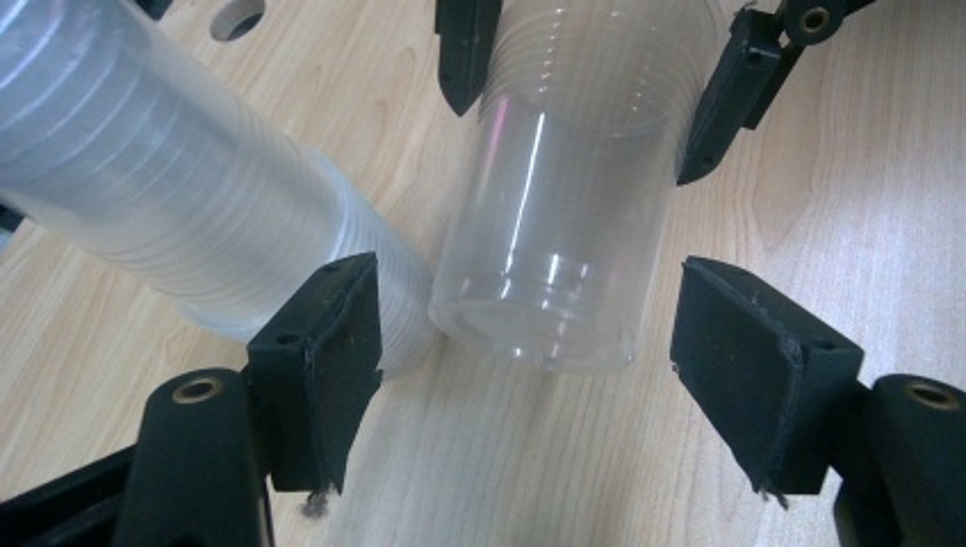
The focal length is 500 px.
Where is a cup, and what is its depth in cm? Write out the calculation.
Position in the image: (602, 62)
Edge pixels: (480, 147), (668, 195)
Apparent size = √((668 - 480)² + (195 - 147)²) = 194 px
Actual size ≈ 4.9 cm
Depth = focal length · actual size / apparent size = 500 · 4.9 / 194 = 12.6 cm
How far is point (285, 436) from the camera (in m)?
0.072
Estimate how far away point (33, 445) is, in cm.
27.3
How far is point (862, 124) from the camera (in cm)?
22.0
